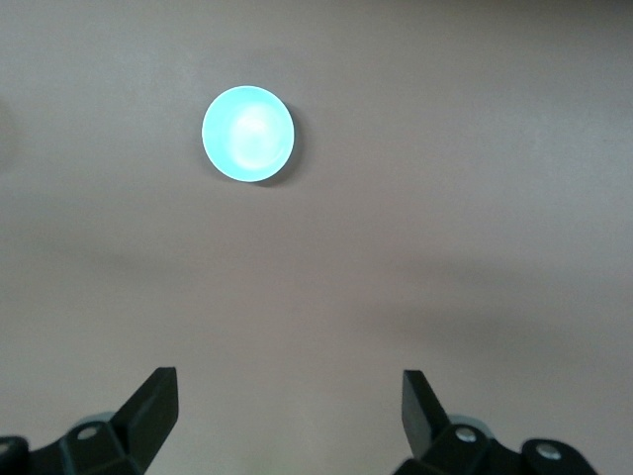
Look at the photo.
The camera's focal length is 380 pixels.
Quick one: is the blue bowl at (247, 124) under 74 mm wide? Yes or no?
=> no
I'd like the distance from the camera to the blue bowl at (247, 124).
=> about 528 mm
